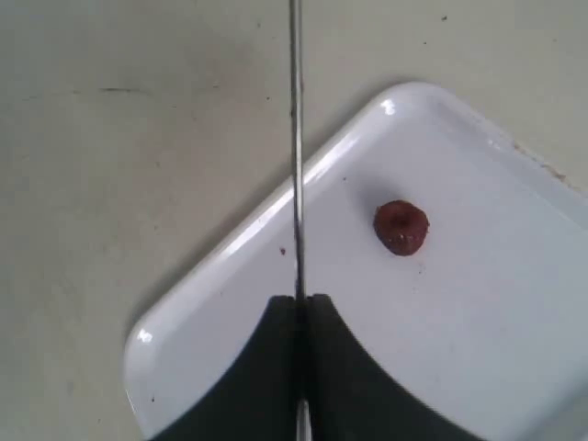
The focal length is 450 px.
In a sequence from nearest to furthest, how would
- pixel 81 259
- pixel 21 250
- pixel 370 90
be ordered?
pixel 370 90
pixel 81 259
pixel 21 250

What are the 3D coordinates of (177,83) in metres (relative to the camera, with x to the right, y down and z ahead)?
(-0.097, -0.102, 0.387)

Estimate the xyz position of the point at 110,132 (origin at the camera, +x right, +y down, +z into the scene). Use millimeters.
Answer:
(-159, -61, 399)

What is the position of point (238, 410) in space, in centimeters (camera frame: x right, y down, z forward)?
(-0.8, 3.1, 6.9)

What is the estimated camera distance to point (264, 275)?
0.28m

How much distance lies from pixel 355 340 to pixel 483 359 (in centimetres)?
15.2

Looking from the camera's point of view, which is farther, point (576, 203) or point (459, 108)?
point (459, 108)

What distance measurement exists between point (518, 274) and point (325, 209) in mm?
110

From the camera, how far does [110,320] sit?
0.32 metres

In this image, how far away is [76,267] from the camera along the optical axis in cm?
35.4

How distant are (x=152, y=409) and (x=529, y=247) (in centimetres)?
23.1

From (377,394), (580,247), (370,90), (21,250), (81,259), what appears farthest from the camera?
(21,250)

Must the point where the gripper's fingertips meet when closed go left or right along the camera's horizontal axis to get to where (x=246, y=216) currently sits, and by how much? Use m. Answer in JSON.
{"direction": "left", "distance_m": 0.032}

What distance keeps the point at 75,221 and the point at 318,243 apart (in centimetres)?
21.9

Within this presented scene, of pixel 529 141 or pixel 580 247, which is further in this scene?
pixel 529 141

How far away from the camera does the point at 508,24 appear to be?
0.911 ft

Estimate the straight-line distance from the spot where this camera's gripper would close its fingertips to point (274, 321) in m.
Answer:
0.02

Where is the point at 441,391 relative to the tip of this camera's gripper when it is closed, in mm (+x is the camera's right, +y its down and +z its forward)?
(69, 56, 96)

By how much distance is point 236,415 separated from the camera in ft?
0.22

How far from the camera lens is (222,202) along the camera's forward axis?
1.042 ft

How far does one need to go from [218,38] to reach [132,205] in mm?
158

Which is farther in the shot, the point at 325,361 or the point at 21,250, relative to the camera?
the point at 21,250

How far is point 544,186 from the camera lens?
0.23m

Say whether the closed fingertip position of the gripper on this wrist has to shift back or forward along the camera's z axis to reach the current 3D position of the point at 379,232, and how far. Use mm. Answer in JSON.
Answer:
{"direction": "forward", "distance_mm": 122}

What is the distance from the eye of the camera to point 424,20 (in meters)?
0.30

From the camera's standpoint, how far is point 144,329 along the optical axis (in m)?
0.29

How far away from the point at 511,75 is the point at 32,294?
0.38 m
